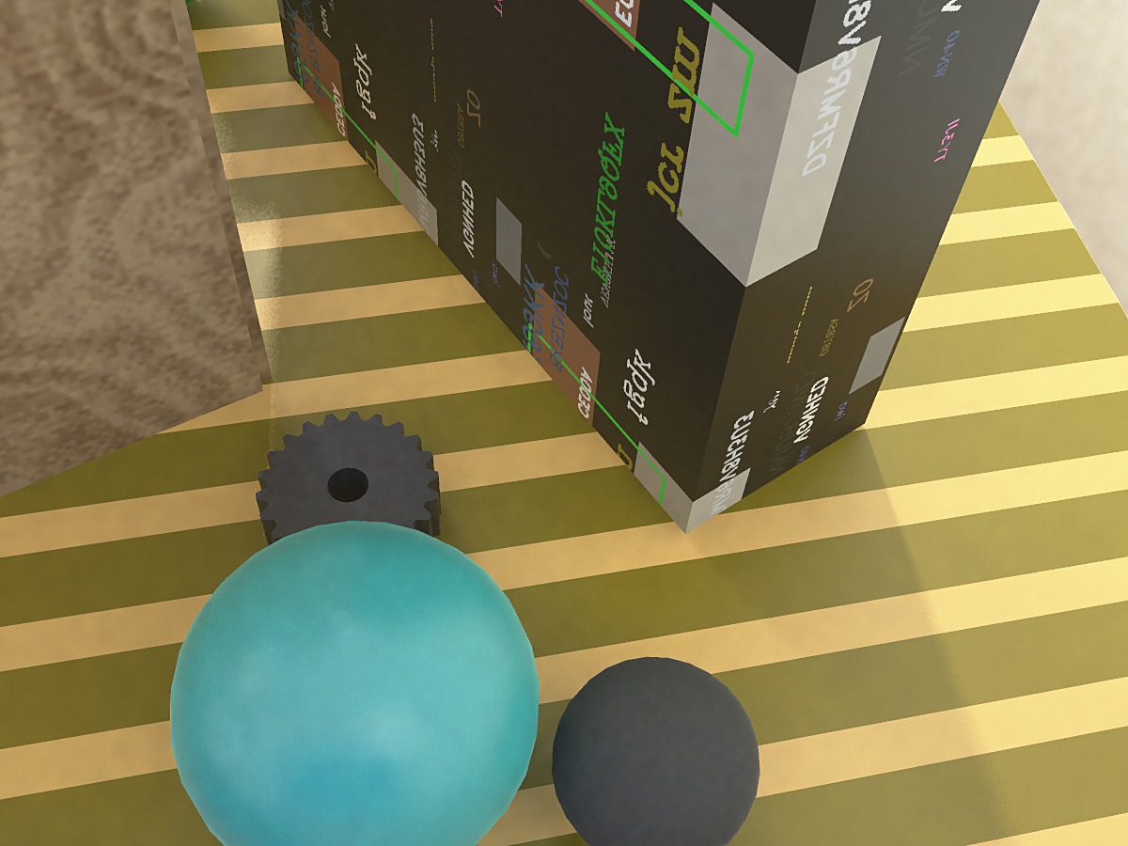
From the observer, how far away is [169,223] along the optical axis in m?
0.26

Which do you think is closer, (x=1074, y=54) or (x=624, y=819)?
(x=624, y=819)

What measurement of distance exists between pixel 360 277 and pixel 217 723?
0.16 m

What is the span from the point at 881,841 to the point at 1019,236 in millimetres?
182

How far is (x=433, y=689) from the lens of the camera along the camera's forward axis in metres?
0.21

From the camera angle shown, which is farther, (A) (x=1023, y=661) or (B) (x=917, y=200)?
(A) (x=1023, y=661)

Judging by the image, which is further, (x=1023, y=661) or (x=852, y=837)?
(x=1023, y=661)

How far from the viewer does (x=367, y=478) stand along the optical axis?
285 mm

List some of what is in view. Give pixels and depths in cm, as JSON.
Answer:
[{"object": "gear", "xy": [349, 476], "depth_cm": 28.8}]

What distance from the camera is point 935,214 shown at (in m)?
0.25

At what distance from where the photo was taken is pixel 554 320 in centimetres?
30.4

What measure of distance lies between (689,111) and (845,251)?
0.04 metres

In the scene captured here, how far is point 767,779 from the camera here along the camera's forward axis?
0.27 metres

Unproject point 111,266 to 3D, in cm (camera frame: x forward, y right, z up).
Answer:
(26.1, -9.3, 3.2)

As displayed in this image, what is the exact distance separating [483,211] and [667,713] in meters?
0.14

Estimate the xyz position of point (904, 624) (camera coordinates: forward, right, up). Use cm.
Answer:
(28.7, 7.7, -4.5)

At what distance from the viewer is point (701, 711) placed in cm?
23.2

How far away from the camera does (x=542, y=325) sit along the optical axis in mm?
311
